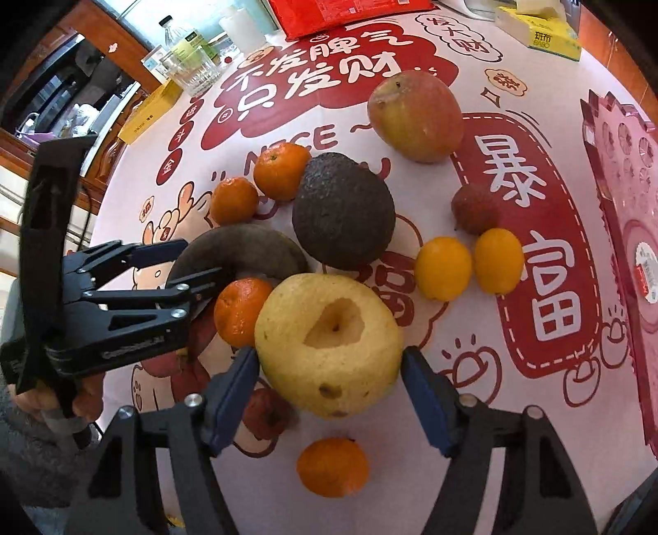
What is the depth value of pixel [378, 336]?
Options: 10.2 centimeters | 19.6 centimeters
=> 10.2 centimeters
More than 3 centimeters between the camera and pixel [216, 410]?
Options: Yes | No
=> Yes
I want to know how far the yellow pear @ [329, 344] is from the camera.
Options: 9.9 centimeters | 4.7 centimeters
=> 9.9 centimeters
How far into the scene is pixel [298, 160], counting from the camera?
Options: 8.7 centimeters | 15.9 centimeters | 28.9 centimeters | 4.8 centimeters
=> 15.9 centimeters
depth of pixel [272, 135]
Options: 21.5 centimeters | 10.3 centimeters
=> 21.5 centimeters
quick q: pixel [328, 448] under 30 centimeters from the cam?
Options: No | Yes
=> Yes
